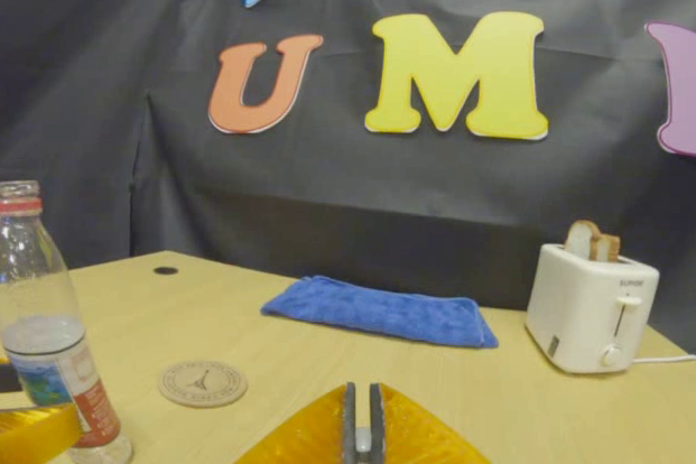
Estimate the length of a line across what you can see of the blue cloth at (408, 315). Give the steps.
Real size ~ 34.8 cm
Edges: (277, 295), (488, 327)
Apparent size = sqrt((488 - 277)**2 + (327 - 295)**2) = 213 px
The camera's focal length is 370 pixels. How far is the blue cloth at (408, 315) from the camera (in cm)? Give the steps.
Distance = focal length * real size / apparent size = 370 * 34.8 / 213 = 60.5 cm
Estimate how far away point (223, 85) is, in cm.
91.5
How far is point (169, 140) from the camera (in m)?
1.002
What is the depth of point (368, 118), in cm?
73.8
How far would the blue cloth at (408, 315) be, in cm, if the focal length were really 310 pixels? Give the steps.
Distance = focal length * real size / apparent size = 310 * 34.8 / 213 = 50.6 cm
